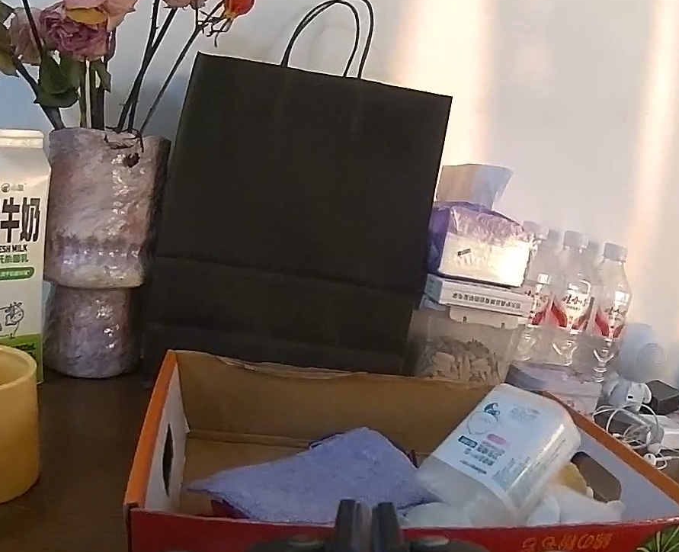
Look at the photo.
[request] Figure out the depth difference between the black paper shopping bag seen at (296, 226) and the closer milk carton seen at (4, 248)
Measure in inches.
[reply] 3.9 inches
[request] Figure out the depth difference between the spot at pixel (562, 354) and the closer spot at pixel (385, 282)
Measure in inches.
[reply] 4.9 inches
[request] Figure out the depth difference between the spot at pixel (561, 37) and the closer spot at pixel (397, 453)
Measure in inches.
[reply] 11.9 inches
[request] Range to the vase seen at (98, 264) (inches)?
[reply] 19.7 inches
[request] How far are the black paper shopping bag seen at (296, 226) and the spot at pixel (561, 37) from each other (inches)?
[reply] 17.6 inches
